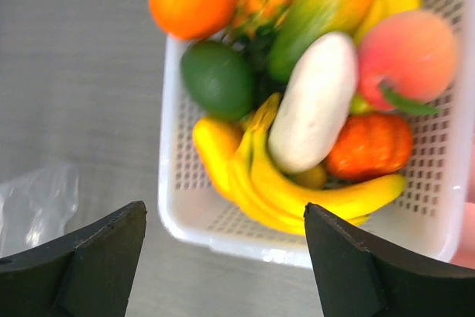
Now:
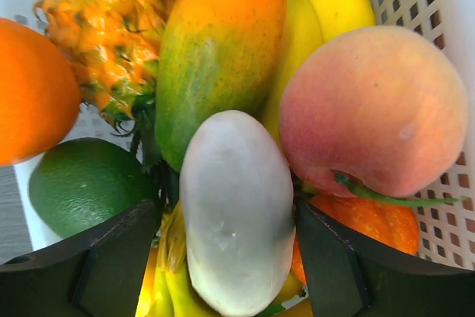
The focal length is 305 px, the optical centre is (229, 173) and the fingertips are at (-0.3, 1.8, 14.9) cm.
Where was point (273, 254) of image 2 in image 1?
[331, 121]
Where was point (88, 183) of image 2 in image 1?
[226, 64]
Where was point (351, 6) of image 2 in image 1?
out of view
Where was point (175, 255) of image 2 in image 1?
[266, 121]
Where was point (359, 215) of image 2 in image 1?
[380, 125]
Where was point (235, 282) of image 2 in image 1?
[304, 130]
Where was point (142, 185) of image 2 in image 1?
[248, 81]
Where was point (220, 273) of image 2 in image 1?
[298, 121]
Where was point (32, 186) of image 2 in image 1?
[183, 61]
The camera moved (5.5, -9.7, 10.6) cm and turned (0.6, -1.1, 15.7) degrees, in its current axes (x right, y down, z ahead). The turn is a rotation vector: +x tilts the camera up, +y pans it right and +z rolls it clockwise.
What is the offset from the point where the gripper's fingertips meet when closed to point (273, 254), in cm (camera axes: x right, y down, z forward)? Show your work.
Match in image 1: (331, 121)
Lens distortion: small
Without the rotation = (331, 121) rotated by (-0.6, 1.1, -15.7) degrees = (320, 97)
Parallax in y = 97 - 254 = -157 px
Pixels from centre = 97 - 173 = -76 px
Depth = (focal length · move down - pixels from centre · move ahead) / parallax = (305 · (-9.7) - (-76) · 10.6) / (-157) = (-2958.5 - (-805.6)) / (-157) = -2152.9 / (-157) = 13.7 cm
Right of the camera = (x - centre x) · depth / focal length = (273 - 229) · 13.7 / 305 = 2.0 cm
Down from the camera = (y - centre y) · depth / focal length = (254 - 173) · 13.7 / 305 = 3.6 cm
Offset = (right, down, depth) - fingertips = (2.0, 3.6, 13.7) - (-0.3, 1.8, 14.9) = (2.3, 1.8, -1.2) cm
Between the fingers? maybe
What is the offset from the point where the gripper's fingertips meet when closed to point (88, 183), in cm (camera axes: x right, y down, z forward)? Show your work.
Match in image 1: (226, 64)
Lens distortion: small
Without the rotation = (226, 64) rotated by (-0.6, 1.1, -15.7) degrees = (203, 72)
Parallax in x = 203 - 88 = 115 px
Pixels from centre = 203 - 229 = -26 px
Depth = (focal length · move right - pixels from centre · move ahead) / parallax = (305 · 5.5 - (-26) · 10.6) / 115 = (1677.5 - (-275.6)) / 115 = 1953.1 / 115 = 17.0 cm
Right of the camera = (x - centre x) · depth / focal length = (88 - 229) · 17.0 / 305 = -7.9 cm
Down from the camera = (y - centre y) · depth / focal length = (183 - 173) · 17.0 / 305 = 0.6 cm
Offset = (right, down, depth) - fingertips = (-7.9, 0.6, 17.0) - (-0.3, 1.8, 14.9) = (-7.6, -1.2, 2.1) cm
Between the fingers? no
